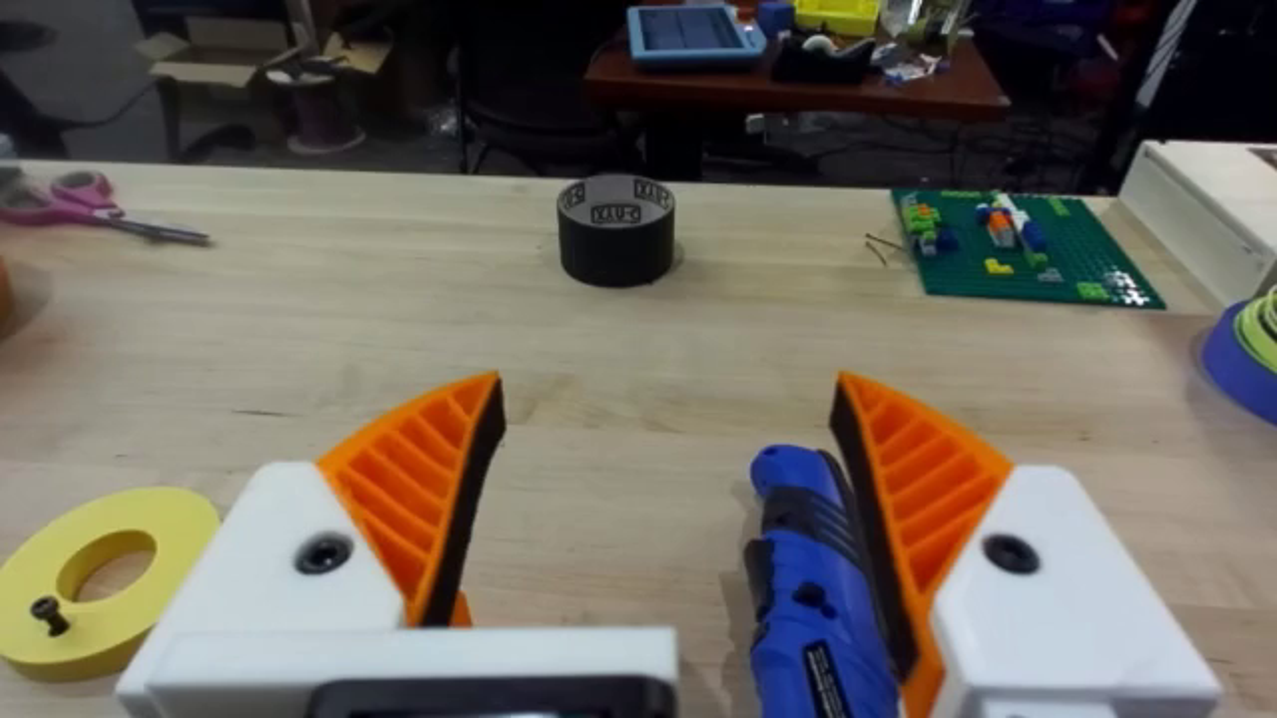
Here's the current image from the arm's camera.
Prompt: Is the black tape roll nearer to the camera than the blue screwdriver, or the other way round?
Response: The blue screwdriver is in front.

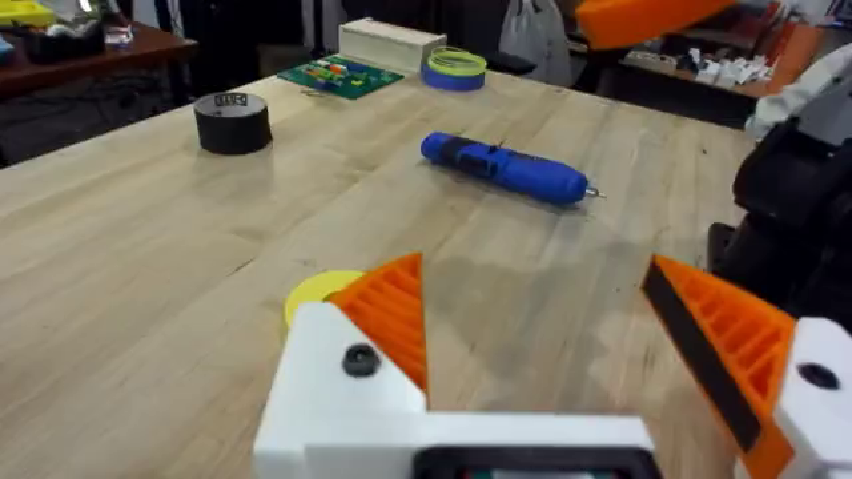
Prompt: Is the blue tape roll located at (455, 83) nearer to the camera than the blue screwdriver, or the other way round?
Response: The blue screwdriver is in front.

